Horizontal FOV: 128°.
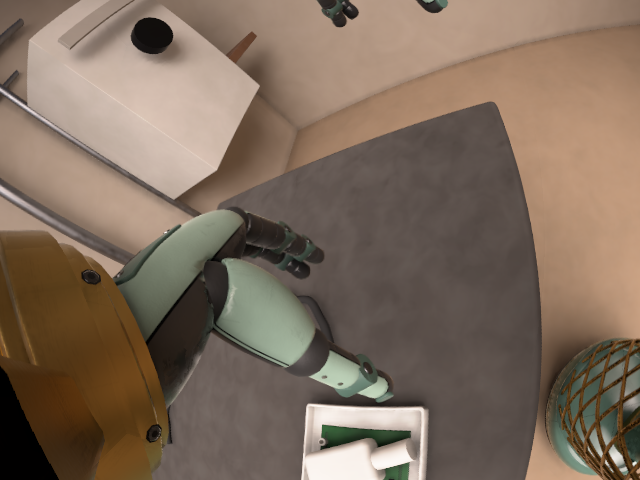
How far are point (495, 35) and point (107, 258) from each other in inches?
100.64

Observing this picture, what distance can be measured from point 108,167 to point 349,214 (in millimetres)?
1383

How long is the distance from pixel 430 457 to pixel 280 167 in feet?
7.11

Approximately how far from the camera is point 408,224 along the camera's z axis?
0.41 m

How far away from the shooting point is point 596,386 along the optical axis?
0.41 metres

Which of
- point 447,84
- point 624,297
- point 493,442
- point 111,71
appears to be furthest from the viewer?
point 447,84

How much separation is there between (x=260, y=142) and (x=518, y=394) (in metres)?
2.16

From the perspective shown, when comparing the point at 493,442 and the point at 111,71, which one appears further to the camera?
the point at 111,71

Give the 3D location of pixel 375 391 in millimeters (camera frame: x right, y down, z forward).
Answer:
(23, 64, 108)

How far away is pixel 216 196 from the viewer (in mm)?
1711

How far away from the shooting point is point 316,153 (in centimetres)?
205.1

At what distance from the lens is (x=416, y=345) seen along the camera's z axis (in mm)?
323

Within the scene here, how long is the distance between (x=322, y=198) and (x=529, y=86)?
1445mm

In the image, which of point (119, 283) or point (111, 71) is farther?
point (111, 71)

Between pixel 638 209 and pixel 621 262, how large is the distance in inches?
9.41

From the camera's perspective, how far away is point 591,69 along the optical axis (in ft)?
2.75

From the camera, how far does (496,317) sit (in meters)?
0.27

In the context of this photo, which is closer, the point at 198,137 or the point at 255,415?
the point at 255,415

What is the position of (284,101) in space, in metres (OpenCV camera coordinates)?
(-0.290, -1.131, 2.139)

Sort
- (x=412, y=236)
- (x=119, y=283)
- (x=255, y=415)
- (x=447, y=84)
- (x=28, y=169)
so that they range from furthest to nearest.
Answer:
(x=447, y=84) > (x=28, y=169) > (x=255, y=415) > (x=412, y=236) > (x=119, y=283)

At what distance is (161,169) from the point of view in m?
1.15

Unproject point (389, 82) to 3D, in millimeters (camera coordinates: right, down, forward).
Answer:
(500, -1134, 1805)

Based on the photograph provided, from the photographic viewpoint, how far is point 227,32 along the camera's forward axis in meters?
1.58
